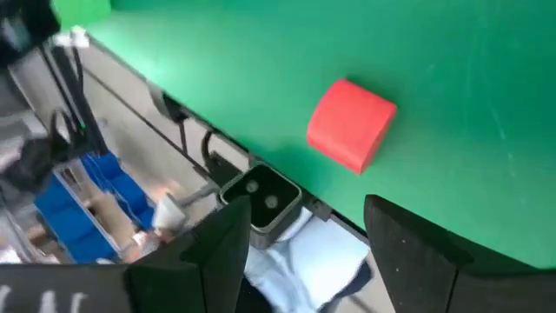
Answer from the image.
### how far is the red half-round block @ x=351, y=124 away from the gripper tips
5 centimetres.

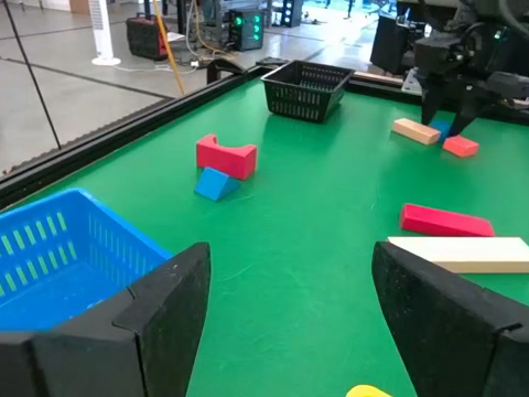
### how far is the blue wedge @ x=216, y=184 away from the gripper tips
25 centimetres.

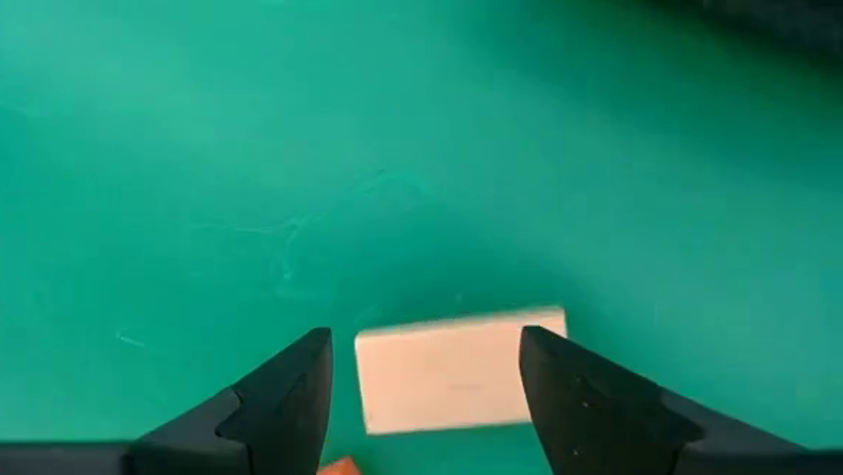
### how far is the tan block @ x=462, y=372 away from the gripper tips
3 centimetres.

